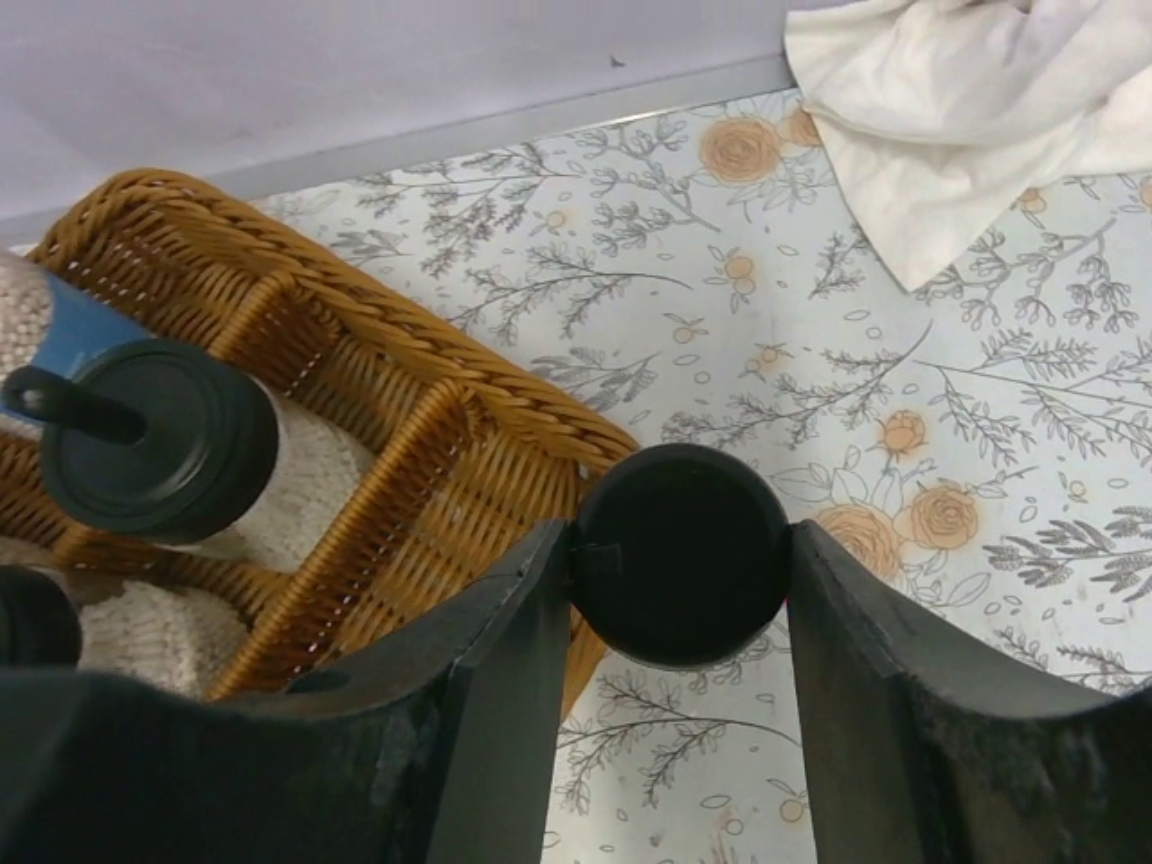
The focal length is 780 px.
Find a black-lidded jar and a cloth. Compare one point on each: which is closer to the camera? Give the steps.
Black-lidded jar: at (191, 463), depth ≈ 23.1 cm
Cloth: at (976, 99), depth ≈ 33.9 cm
Depths: 23.1 < 33.9
Answer: black-lidded jar
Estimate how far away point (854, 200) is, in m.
0.364
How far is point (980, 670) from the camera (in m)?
0.075
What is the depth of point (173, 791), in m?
0.038
